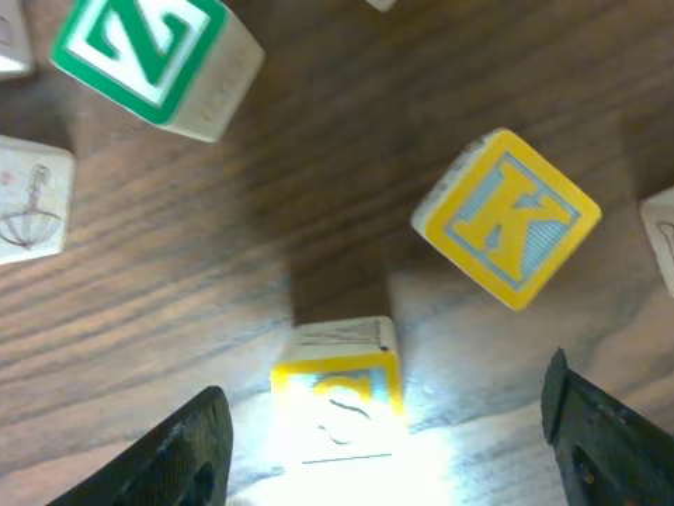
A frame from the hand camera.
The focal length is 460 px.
Input: If I poke the left side of the cube at column 2, row 176, as seen in the image, does it move closer to the block at column 507, row 217?
Output: yes
Input: On a slide of this picture viewed from its printed side, which way from the block at column 507, row 217 is the cube at column 2, row 176, right or left?
Output: left
